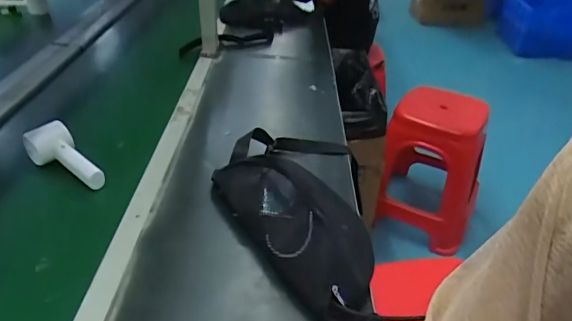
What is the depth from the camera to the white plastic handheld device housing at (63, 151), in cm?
66.7
